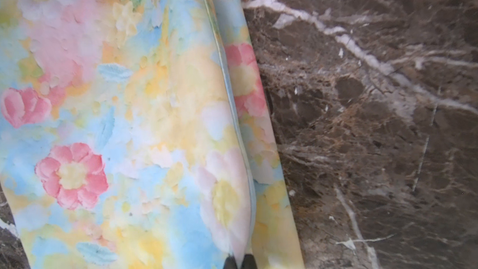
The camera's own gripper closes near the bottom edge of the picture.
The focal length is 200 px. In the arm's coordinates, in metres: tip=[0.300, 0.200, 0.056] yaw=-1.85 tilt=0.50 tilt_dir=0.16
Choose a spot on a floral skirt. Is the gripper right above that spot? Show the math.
Floral skirt: pixel (111, 76)
Going straight down, the gripper lands at: (247, 244)
Gap right in the picture: about -0.094 m
Gap up in the picture: about 0.101 m
Picture right, in the arm's axes = (cos(yaw), sin(yaw)) = (cos(-1.85), sin(-1.85)) = (-0.276, -0.961)
Picture up, in the arm's axes = (-sin(yaw), cos(yaw)) = (0.961, -0.276)
Move = gap right * picture right + gap up * picture up = -0.094 * (-0.276, -0.961) + 0.101 * (0.961, -0.276) = (0.123, 0.062) m
Target = tip + move = (0.300, 0.200) + (0.123, 0.062) = (0.423, 0.262) m
Length of the move = sqrt(0.123^2 + 0.062^2) = 0.138 m
Lined up (within 0.02 m)? 0.138 >= 0.02, so no
